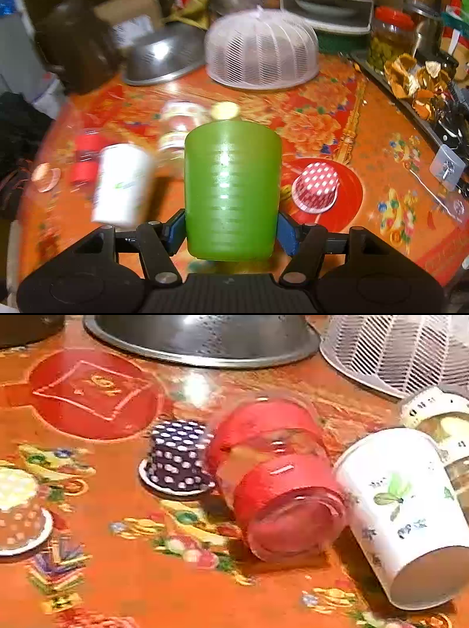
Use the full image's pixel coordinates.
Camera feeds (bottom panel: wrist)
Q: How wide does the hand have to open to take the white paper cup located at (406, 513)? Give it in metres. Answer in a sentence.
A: Edge to edge, the white paper cup located at (406, 513) spans 0.057 metres.
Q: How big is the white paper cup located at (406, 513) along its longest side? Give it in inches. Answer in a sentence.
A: Lengthwise, the white paper cup located at (406, 513) comes in at around 3.8 inches.
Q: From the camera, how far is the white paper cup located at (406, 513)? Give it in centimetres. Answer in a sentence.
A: From where the picture was taken, the white paper cup located at (406, 513) is about 28.0 centimetres away.
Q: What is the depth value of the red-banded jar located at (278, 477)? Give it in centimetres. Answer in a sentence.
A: The camera sees the red-banded jar located at (278, 477) at a depth of 28.8 centimetres.
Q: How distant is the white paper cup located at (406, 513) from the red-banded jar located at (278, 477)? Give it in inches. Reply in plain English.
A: Straight-line distance, the red-banded jar located at (278, 477) to the white paper cup located at (406, 513): 2.5 inches.
